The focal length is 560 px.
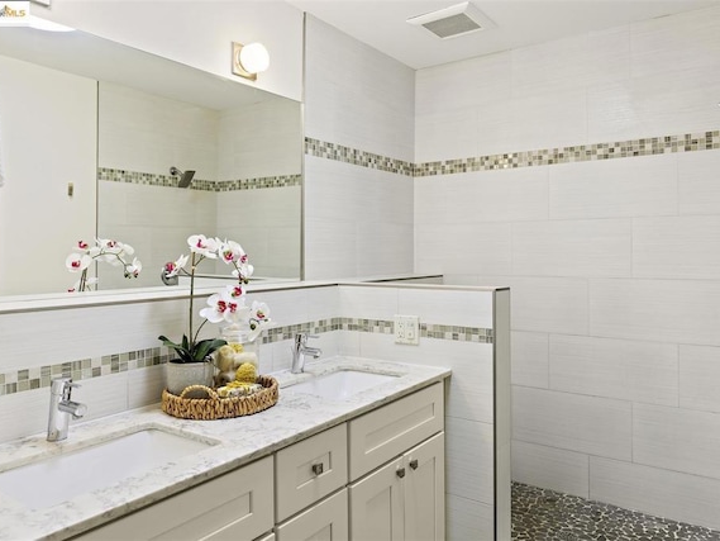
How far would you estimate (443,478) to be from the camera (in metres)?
2.20

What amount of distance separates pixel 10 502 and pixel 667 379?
107 inches

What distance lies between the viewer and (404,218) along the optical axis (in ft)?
11.2

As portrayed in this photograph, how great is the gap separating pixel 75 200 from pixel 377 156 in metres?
1.78

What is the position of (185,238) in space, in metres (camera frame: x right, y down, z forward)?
(-0.67, -0.12, 2.13)

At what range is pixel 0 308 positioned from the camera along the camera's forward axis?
4.70 ft

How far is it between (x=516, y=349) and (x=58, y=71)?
8.21 feet

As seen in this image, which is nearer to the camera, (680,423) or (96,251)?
(96,251)

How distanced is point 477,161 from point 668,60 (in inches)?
41.2

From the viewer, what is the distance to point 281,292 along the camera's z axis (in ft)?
7.42

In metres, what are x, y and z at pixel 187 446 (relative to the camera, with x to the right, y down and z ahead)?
(-0.46, 0.47, 1.50)

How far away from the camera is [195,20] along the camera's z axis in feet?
7.09

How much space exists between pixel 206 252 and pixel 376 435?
31.7 inches

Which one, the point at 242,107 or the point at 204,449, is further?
the point at 242,107

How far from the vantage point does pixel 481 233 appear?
326 cm

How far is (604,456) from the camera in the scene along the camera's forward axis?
2864 millimetres

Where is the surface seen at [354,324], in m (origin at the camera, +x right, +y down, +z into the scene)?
(-0.02, 0.25, 2.52)

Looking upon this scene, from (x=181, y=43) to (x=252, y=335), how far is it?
3.79ft

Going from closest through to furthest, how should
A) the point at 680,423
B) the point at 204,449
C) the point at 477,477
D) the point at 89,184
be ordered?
1. the point at 204,449
2. the point at 89,184
3. the point at 477,477
4. the point at 680,423

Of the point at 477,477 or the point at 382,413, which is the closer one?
the point at 382,413

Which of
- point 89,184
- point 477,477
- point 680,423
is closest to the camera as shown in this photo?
point 89,184

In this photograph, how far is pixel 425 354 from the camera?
2.30 metres

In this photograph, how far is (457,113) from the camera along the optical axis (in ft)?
10.9
